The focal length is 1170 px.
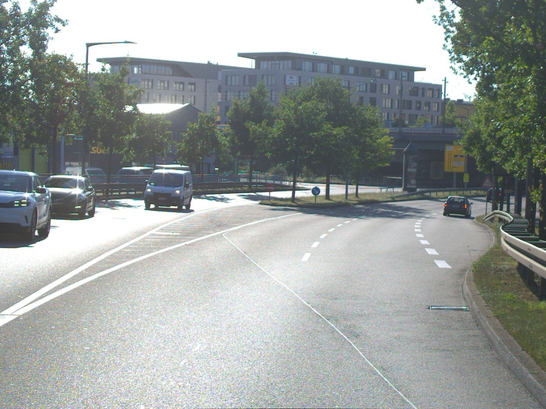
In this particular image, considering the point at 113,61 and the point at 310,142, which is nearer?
the point at 113,61

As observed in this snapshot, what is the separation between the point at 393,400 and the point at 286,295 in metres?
8.07

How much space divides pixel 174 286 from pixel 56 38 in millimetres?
30831

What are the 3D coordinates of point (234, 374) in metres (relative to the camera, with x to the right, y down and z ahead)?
(-0.31, 1.38, 9.51)

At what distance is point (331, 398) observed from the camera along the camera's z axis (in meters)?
8.63

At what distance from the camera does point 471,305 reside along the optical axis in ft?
53.0

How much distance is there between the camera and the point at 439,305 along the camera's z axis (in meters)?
16.1

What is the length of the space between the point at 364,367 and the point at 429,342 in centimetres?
192

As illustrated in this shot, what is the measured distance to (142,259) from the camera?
2237cm

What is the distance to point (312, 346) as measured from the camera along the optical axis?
1130cm

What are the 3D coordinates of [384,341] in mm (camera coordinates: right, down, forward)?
(1137, 1387, 11900)

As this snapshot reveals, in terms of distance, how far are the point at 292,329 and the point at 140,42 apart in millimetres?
52358

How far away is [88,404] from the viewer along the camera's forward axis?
778 cm

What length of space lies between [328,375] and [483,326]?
4.44 meters

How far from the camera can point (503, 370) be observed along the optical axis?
33.6 ft

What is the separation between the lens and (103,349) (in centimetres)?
1046

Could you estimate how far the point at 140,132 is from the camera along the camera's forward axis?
71.1m

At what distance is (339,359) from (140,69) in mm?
61728

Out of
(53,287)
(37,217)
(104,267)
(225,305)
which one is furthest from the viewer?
(37,217)

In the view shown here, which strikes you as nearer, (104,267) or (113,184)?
(104,267)

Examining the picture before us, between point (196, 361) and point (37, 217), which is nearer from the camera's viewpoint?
point (196, 361)

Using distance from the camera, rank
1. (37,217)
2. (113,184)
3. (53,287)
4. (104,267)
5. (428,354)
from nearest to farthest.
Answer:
(428,354)
(53,287)
(104,267)
(37,217)
(113,184)

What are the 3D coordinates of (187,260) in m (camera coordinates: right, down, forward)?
(-1.69, 1.09, 23.00)
